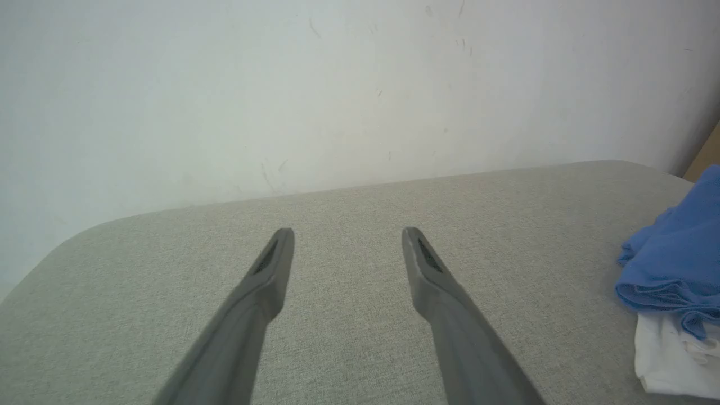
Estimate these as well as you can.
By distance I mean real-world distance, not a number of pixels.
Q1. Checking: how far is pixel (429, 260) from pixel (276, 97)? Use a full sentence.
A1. The distance from pixel (429, 260) to pixel (276, 97) is 48.2 centimetres.

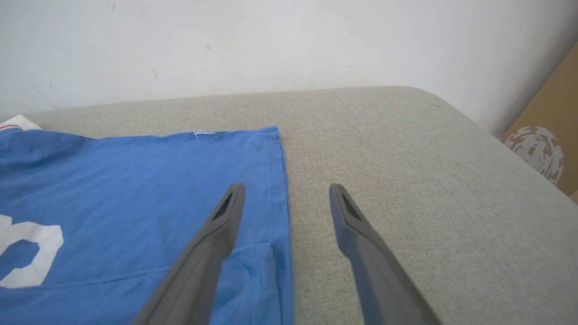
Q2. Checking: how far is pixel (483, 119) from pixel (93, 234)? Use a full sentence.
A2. The distance from pixel (483, 119) to pixel (93, 234) is 98.6 centimetres.

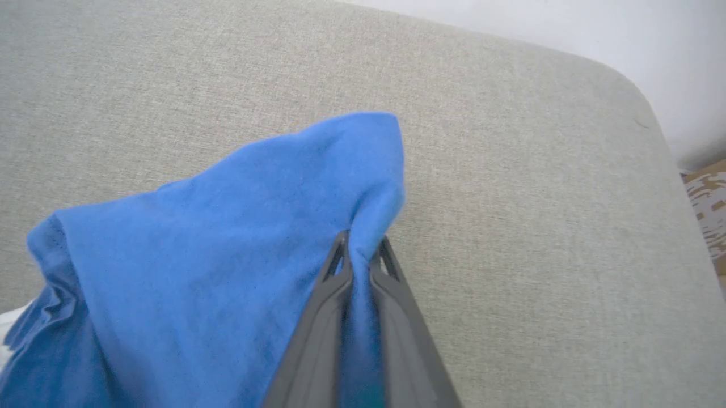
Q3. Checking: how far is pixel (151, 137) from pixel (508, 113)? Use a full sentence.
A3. The distance from pixel (151, 137) to pixel (508, 113) is 30.4 centimetres.

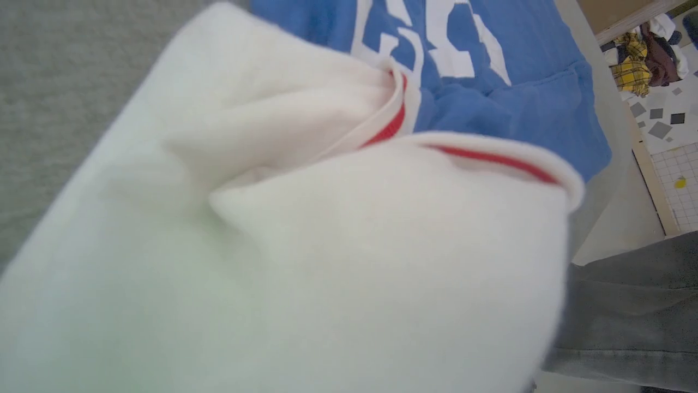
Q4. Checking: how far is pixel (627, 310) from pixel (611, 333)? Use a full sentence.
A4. The distance from pixel (627, 310) to pixel (611, 333) is 5.5 centimetres.

